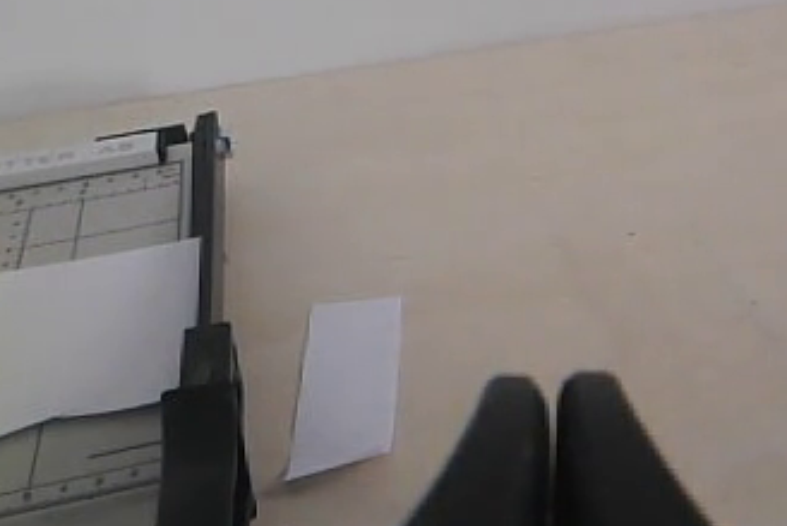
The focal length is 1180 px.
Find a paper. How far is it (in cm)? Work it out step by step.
Pixel: (349, 397)
Edges: (301, 383), (396, 396)
Size in the image = sqrt((396 - 301)**2 + (396 - 383)**2) = 96 px
Physical size ~ 3.8 cm
Distance from the camera = focal length * physical size / size in the image = 1180 * 3.8 / 96 = 46.7 cm
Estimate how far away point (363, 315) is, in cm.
48.0
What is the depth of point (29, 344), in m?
0.414
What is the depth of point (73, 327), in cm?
42.1
